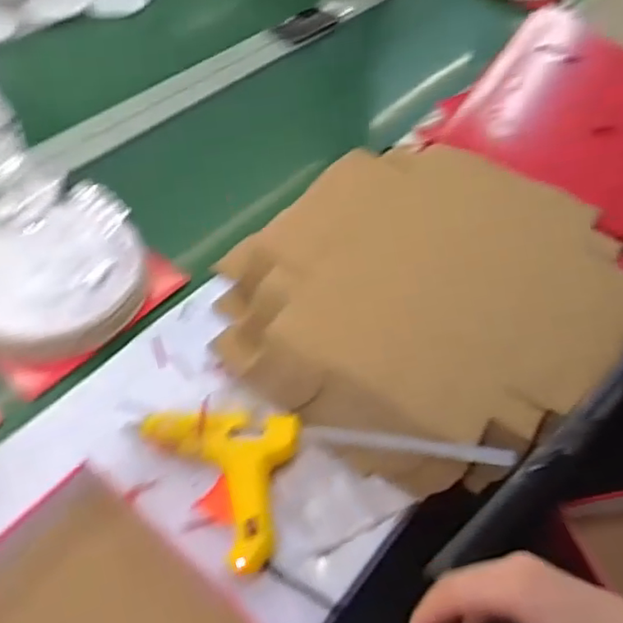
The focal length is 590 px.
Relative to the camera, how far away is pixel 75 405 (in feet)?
1.950

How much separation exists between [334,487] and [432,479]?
9.3cm

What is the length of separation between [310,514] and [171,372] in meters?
0.216

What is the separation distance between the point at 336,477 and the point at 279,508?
0.202 feet

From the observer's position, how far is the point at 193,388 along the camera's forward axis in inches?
24.99

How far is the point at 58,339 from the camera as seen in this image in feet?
2.113

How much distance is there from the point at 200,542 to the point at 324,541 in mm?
114

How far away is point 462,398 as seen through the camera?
603mm

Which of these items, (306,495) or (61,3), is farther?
(61,3)

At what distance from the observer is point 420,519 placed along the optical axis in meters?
0.646

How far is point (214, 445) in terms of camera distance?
1.808 feet

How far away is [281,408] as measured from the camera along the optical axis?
588mm

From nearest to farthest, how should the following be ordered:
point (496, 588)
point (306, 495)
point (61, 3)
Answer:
1. point (496, 588)
2. point (306, 495)
3. point (61, 3)

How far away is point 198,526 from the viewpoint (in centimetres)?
54.7

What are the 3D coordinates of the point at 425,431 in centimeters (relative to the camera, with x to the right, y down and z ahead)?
(11.5, 12.1, 59.7)

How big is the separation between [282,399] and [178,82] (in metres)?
0.659

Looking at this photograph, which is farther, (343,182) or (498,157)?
(498,157)

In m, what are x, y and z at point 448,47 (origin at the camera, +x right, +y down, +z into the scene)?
(0.373, -0.721, 1.613)

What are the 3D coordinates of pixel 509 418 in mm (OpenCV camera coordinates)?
(190, 102, 565)

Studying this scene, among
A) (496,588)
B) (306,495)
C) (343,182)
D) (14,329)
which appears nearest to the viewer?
(496,588)

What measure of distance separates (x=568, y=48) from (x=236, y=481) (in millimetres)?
721

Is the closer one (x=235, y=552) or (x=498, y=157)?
(x=235, y=552)

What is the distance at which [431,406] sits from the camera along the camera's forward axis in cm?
61.0
